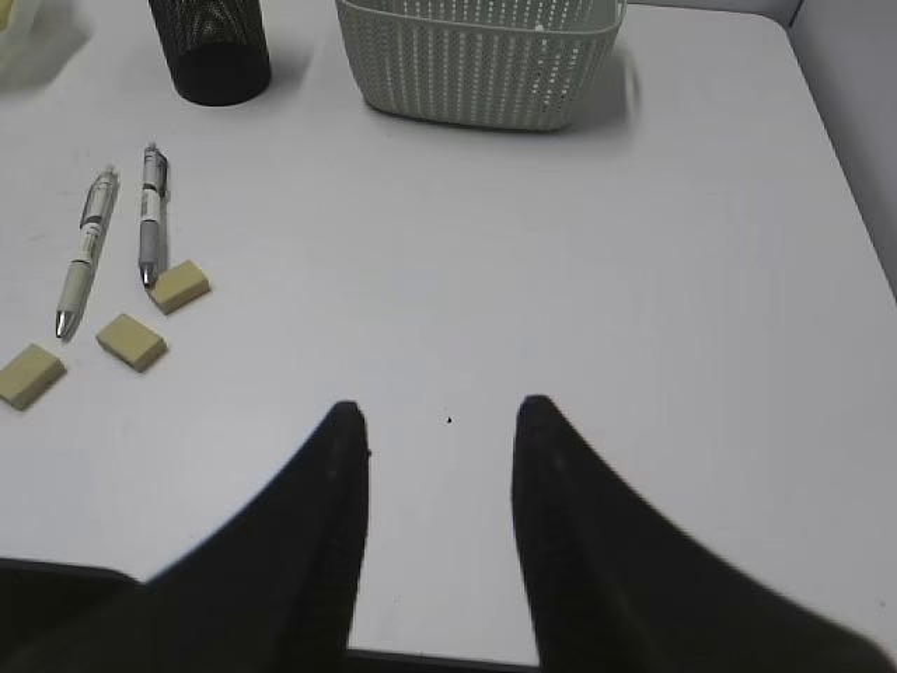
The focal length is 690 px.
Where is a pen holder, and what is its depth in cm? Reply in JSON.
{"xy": [213, 38], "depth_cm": 48.8}
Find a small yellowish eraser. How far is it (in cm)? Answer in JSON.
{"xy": [35, 370], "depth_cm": 36.4}
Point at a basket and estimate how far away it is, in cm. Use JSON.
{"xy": [502, 63], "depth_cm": 46.6}
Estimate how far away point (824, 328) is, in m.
0.41
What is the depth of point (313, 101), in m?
0.53
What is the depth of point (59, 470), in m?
0.34
